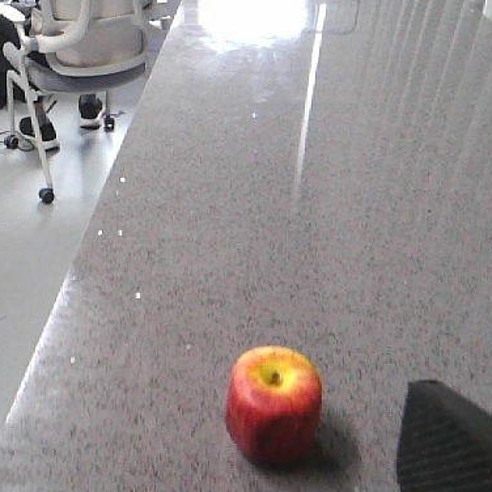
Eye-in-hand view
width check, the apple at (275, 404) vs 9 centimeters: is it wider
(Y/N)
N

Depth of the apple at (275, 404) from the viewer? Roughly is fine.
41 centimeters

